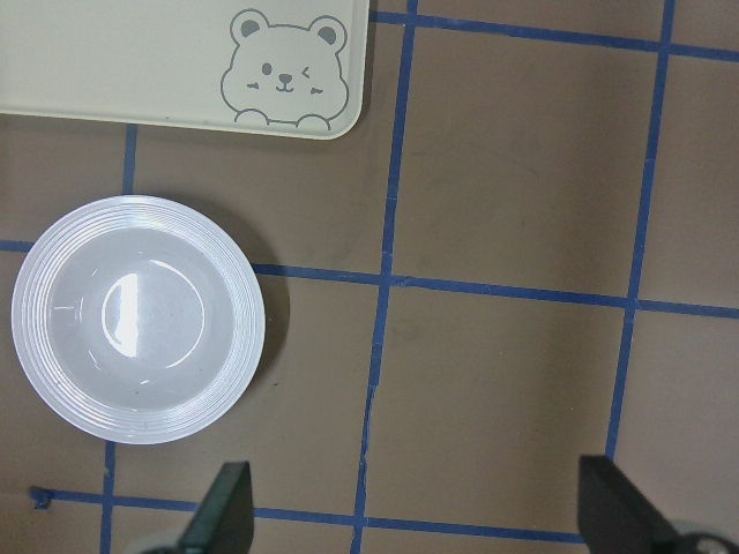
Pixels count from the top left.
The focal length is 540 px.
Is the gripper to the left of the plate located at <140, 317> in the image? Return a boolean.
False

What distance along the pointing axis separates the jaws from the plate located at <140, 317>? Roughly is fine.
The plate located at <140, 317>: 13 inches.

